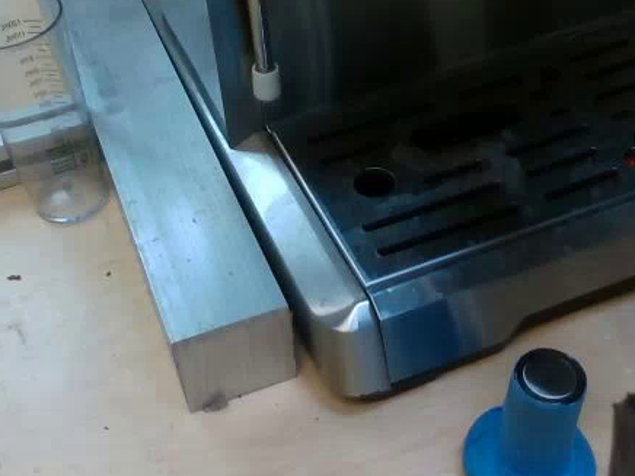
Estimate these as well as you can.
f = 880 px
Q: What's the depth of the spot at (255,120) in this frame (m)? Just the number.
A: 0.429
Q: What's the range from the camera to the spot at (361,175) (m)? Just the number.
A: 0.408
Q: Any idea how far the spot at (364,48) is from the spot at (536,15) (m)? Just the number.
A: 0.093
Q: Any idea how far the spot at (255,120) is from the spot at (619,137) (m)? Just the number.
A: 0.168
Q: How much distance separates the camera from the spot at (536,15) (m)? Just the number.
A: 0.453
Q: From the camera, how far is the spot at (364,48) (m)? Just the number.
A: 0.426
